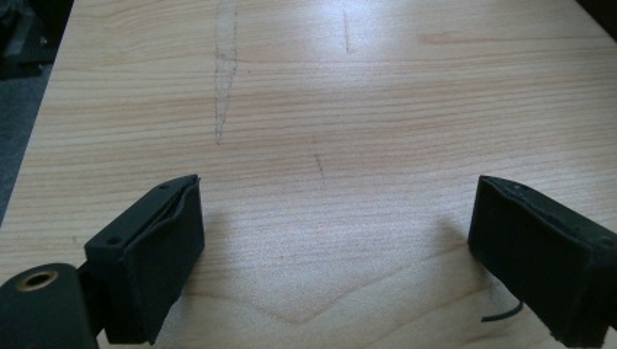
the camera and the point at (x=556, y=172) more than 30 cm apart? (Y/N) N
What's the z-distance of the point at (x=607, y=185) from the camera? Roughly is fine. The point at (x=607, y=185) sits about 11 cm away.
Distance from the point at (x=496, y=66) to the point at (x=607, y=185)? Roughly is fine. Looks like 6 cm.
At what distance from the camera does the point at (x=416, y=58) appear? Roughly is fine. Depth: 14 cm.
How much distance separates the camera from the point at (x=285, y=22)? Roughly is fine. The camera is 15 cm from the point at (x=285, y=22).
What depth would a depth sensor at the camera report for the point at (x=347, y=93)? Roughly is fine. Close to 13 cm.
